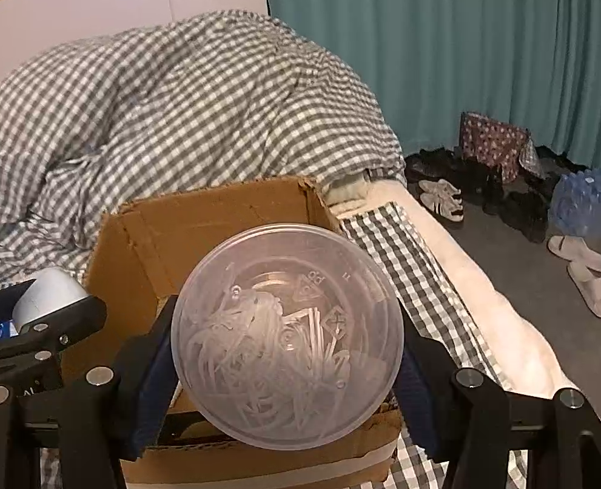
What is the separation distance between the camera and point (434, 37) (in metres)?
1.39

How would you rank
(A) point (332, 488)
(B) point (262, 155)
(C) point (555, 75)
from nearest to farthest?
(A) point (332, 488) < (B) point (262, 155) < (C) point (555, 75)

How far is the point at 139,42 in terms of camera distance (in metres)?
0.47

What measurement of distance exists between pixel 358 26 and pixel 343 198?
1.08 meters

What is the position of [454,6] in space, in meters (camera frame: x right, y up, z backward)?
(0.700, 1.025, -1.305)

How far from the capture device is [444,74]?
4.988 ft

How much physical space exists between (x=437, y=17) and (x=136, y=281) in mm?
1591

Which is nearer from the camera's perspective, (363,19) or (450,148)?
(363,19)

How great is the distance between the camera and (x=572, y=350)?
2.977 ft

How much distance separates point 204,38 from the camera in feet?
1.73

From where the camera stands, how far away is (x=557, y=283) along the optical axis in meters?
1.13

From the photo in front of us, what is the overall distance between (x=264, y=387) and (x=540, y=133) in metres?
2.31

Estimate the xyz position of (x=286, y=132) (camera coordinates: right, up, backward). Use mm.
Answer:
(-19, 155, -505)

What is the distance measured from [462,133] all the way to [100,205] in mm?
1750

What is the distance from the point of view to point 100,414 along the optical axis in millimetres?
67

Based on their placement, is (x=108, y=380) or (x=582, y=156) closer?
(x=108, y=380)

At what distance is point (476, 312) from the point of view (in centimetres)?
38.1

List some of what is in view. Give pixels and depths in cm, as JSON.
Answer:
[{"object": "tub", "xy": [288, 336], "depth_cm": 9.8}]
